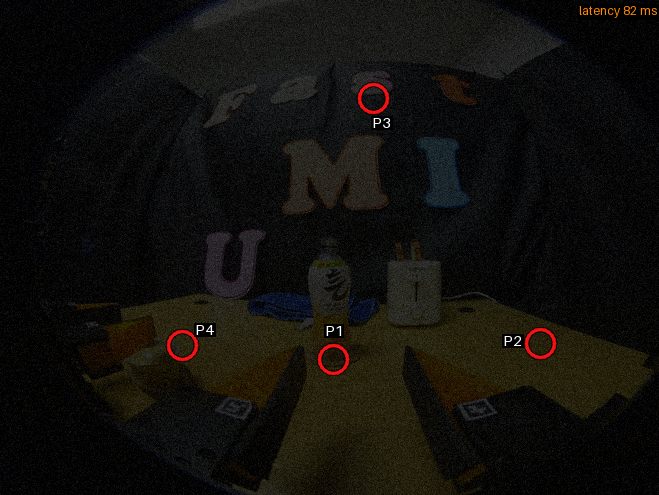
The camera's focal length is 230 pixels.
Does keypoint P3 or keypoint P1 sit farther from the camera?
keypoint P3
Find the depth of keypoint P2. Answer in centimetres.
~23.6 cm
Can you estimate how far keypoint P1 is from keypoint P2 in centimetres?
~39.0 cm
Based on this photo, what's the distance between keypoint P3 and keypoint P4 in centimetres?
~108.9 cm
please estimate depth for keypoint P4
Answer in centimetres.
~35.2 cm
